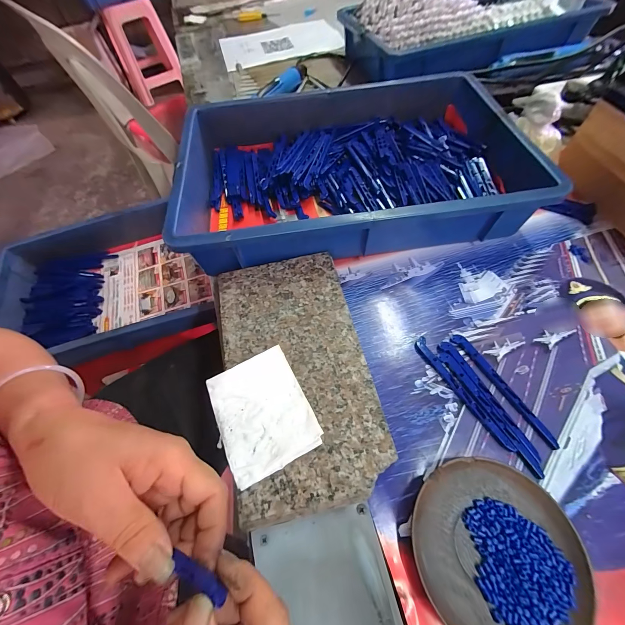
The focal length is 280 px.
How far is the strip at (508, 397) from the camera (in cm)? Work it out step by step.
Endpoints: (453, 334), (559, 448)
Actual size ≈ 14.7 cm
Apparent size = √((559 − 453)² + (448 − 334)²) = 156 px
Distance from the camera = focal length × actual size ÷ apparent size = 280 × 14.7 ÷ 156 = 26.4 cm
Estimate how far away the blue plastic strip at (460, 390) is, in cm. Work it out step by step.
Endpoints: (416, 340), (513, 452)
Actual size ≈ 14.2 cm
Apparent size = √((513 − 416)² + (452 − 340)²) = 148 px
Distance from the camera = focal length × actual size ÷ apparent size = 280 × 14.2 ÷ 148 = 26.9 cm
